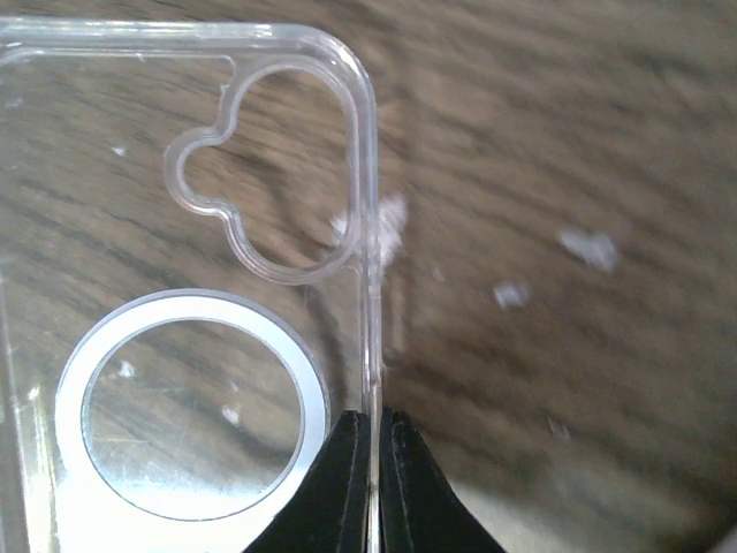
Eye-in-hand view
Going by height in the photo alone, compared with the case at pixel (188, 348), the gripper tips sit lower.
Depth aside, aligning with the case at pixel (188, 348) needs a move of 0.05 m left and 0.01 m up.
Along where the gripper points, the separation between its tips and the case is 0.02 m.
